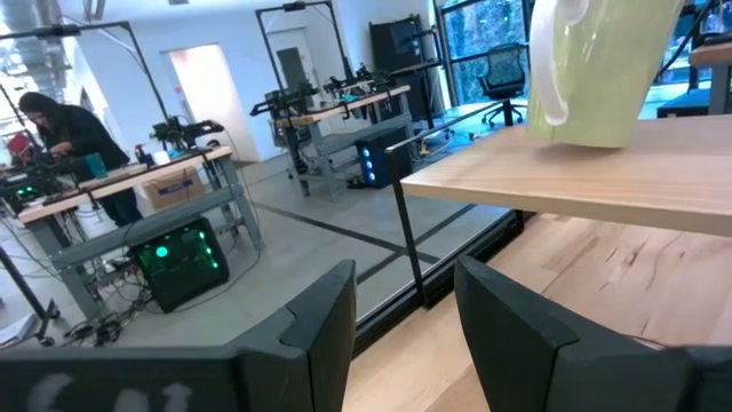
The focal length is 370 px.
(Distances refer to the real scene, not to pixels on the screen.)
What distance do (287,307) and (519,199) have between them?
22.3cm

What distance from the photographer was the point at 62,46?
4.14 metres

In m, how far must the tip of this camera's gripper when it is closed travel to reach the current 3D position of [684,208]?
0.17

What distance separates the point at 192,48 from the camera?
515.8cm

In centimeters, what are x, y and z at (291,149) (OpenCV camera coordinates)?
(-81.0, -62.8, 382.3)

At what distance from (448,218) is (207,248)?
1.67 metres

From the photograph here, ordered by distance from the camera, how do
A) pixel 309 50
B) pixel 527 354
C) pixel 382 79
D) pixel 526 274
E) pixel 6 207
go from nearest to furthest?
1. pixel 527 354
2. pixel 526 274
3. pixel 6 207
4. pixel 382 79
5. pixel 309 50

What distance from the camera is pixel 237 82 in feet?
17.57

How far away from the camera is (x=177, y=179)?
274.9 centimetres

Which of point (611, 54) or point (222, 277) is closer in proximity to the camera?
point (611, 54)

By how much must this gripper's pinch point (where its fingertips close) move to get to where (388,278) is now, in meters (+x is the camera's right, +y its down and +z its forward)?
(0.096, 0.369, 1.999)

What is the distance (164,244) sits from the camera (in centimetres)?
233.6

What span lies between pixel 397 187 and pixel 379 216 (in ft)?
8.71

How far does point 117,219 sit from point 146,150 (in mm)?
648

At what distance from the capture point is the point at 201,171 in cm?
283.4

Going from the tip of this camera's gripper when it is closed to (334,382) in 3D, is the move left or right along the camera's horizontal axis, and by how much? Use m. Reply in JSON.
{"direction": "left", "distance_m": 0.017}

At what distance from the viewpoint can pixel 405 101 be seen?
149.79 inches

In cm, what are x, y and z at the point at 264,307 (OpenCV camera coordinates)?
(-60.6, 56.0, 213.7)

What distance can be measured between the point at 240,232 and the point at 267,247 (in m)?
0.50

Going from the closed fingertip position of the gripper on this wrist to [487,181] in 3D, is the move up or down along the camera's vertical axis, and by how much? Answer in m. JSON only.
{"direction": "up", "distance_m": 0.042}

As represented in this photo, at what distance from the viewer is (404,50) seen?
4.61 metres

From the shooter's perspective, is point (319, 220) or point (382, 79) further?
point (382, 79)

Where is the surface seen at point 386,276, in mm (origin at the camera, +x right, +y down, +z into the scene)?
(94, 380, 2139)

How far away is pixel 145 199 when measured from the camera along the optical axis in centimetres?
261.3

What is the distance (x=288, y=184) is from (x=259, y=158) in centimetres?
136.6

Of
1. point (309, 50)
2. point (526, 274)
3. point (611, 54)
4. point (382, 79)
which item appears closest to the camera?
point (611, 54)

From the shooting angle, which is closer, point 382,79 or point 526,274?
point 526,274
